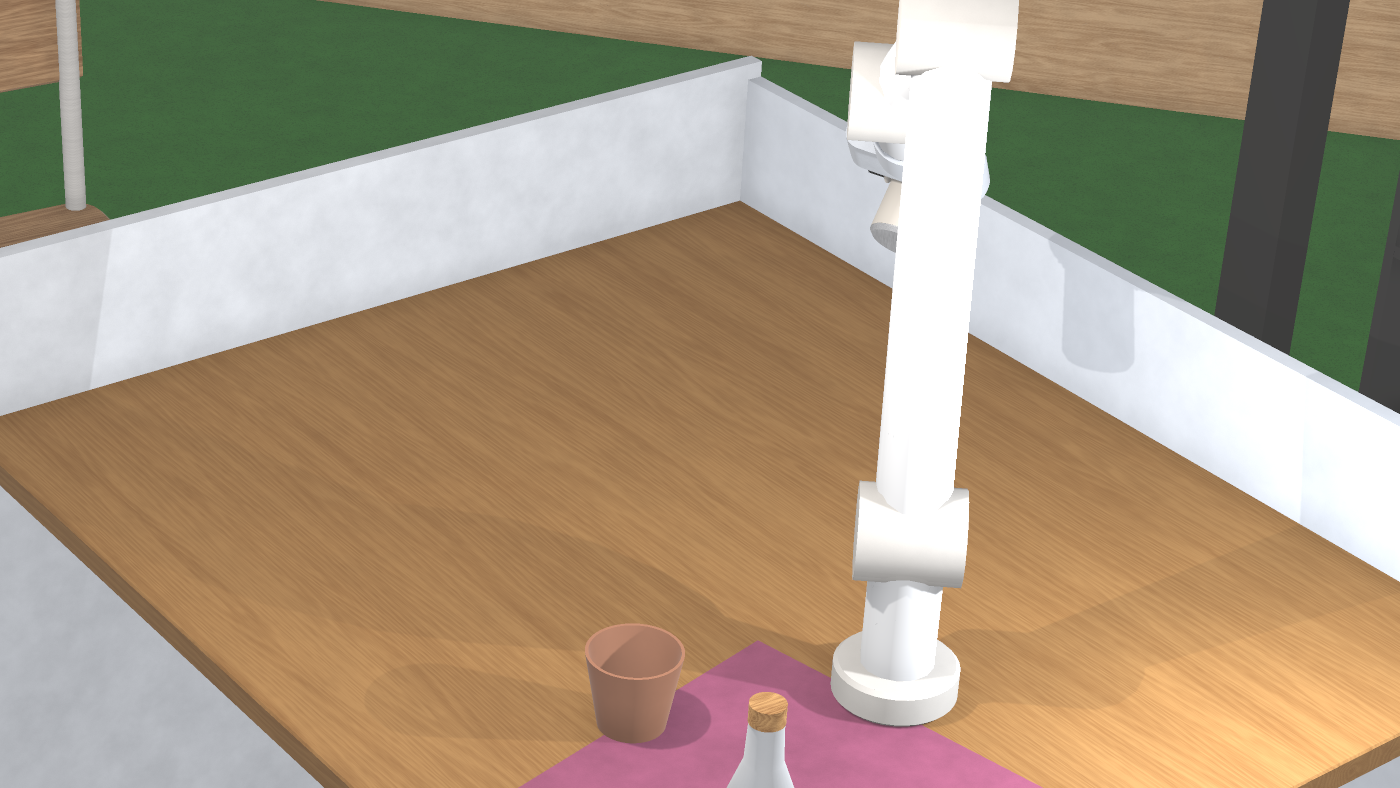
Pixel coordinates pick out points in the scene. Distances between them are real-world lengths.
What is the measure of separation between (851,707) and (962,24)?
2.070ft

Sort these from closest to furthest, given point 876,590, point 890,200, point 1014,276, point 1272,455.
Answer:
1. point 876,590
2. point 890,200
3. point 1272,455
4. point 1014,276

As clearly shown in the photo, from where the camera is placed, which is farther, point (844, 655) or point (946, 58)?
point (844, 655)

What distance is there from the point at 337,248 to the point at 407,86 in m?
2.48

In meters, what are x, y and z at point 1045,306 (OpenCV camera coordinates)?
(0.377, -0.095, 3.197)

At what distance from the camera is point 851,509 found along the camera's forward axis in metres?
2.96

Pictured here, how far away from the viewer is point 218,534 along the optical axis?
112.23 inches

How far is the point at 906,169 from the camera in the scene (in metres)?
2.49

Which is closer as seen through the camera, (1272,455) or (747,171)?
(1272,455)

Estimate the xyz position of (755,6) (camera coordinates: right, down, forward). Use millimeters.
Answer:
(111, -772, 5835)

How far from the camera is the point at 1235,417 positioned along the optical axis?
118.57 inches

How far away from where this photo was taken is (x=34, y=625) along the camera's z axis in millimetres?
3171

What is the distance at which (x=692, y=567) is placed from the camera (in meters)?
2.85

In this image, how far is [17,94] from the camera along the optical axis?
18.131 feet

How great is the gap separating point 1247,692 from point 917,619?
34.0cm

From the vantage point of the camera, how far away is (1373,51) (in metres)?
5.62

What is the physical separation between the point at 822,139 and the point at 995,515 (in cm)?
64.6

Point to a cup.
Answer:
(633,679)
